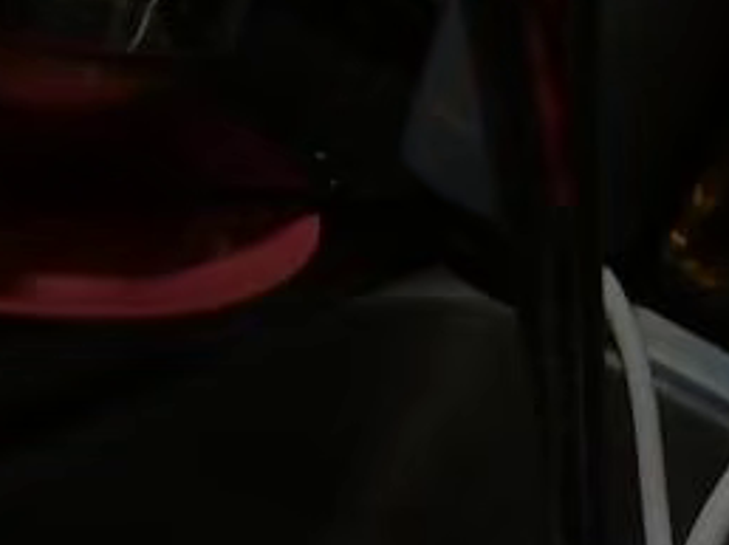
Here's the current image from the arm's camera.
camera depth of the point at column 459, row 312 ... 455 millimeters
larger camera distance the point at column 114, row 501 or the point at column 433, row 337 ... the point at column 433, row 337
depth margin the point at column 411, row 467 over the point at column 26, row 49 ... 186 millimeters
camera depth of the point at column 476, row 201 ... 457 millimeters
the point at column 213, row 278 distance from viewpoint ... 304 millimeters
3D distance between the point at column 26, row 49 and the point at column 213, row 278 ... 70 millimeters
